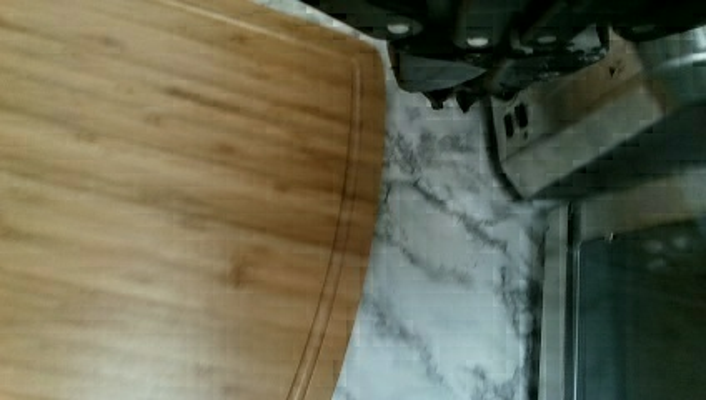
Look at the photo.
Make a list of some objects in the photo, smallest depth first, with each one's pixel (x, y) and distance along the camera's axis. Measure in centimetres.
- silver toaster oven: [618, 144]; 28.8 cm
- wooden cutting board: [188, 189]; 32.0 cm

